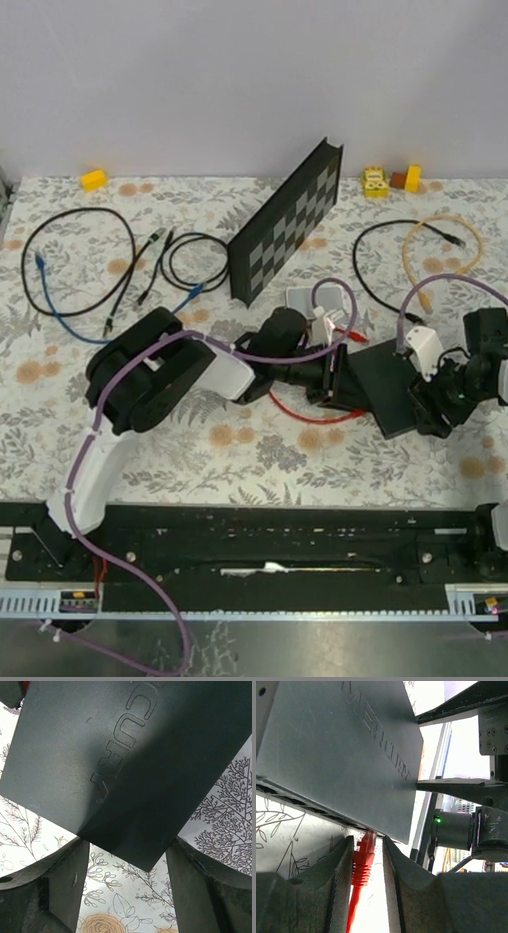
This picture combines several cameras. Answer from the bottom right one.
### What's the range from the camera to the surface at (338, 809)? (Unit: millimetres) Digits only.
94

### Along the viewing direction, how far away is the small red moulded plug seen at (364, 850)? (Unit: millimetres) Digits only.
138

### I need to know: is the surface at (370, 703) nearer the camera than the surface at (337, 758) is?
nope

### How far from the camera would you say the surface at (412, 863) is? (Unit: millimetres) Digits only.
97

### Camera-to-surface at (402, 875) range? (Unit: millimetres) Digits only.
80

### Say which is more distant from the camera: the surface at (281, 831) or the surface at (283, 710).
surface at (281, 831)

